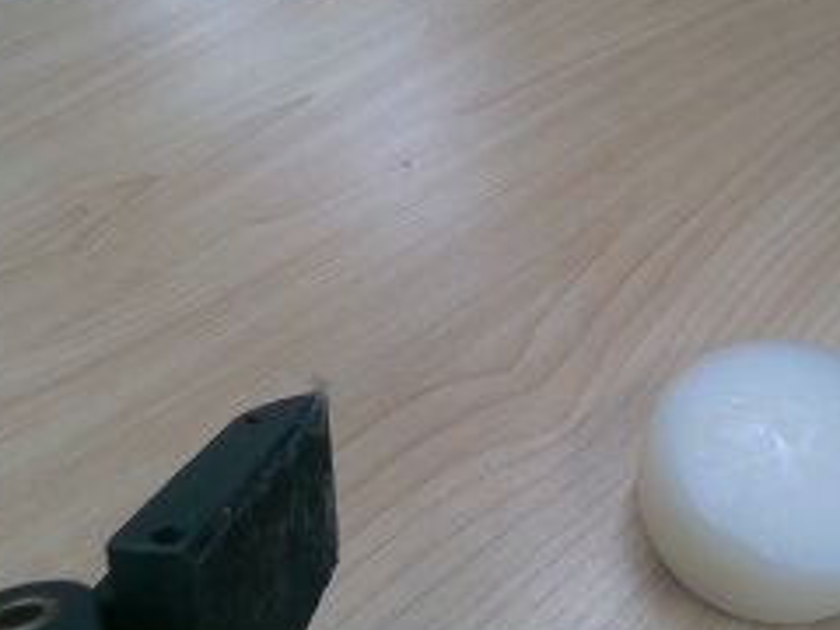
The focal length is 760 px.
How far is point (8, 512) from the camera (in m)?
0.203
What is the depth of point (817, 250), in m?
0.252
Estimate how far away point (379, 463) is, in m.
0.210
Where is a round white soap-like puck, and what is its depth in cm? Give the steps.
Location: (754, 453)
Opposite edges: (754, 617), (764, 344)
Apparent span = sqrt((764 - 754)^2 + (617 - 344)^2) = 273 px
Physical span ≈ 6.4 cm
Distance = focal length * physical span / apparent span = 760 * 6.4 / 273 = 17.8 cm
